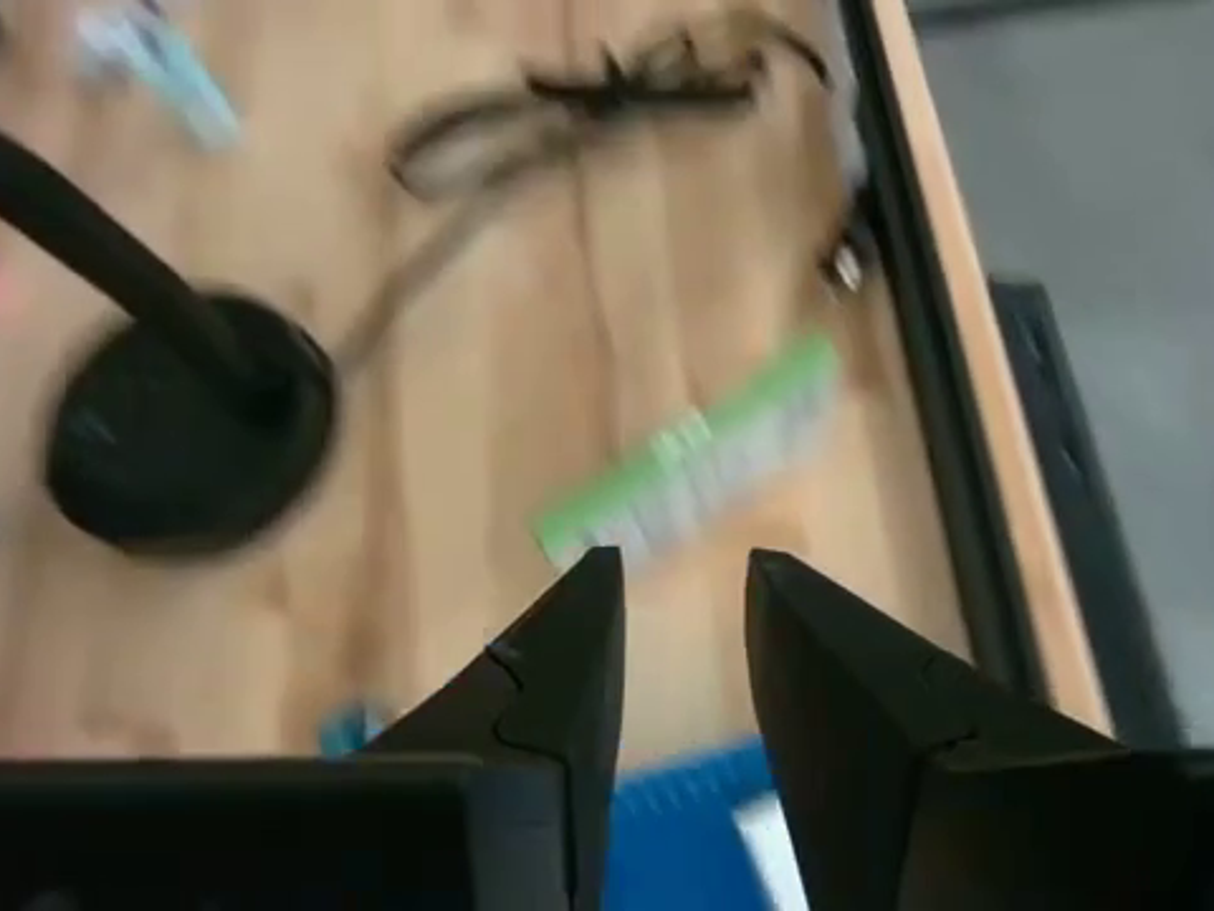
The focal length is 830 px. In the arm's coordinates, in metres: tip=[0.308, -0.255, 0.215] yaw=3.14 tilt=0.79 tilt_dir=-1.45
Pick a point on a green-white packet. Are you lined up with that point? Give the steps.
Green-white packet: at (686, 456)
Going straight down, the gripper lands at: (729, 740)
Gap right in the image ≈ -0.008 m
Gap up in the image ≈ 0.077 m
Image right, in the arm's axes = (cos(yaw), sin(yaw)) = (cos(3.14), sin(3.14)) = (-1.000, 0.002)
Image up, in the arm's axes = (-sin(yaw), cos(yaw)) = (-0.002, -1.000)
Move = gap right · image right + gap up · image up = -0.008 · (-1.000, 0.002) + 0.077 · (-0.002, -1.000) = (0.008, -0.077) m
Goal = tip + move = (0.308, -0.255) + (0.008, -0.077) = (0.316, -0.332) m
Distance to move = √(0.008² + (-0.077)²) = 0.077 m
Lined up (within 0.02 m)? 0.077 ≥ 0.02, so no
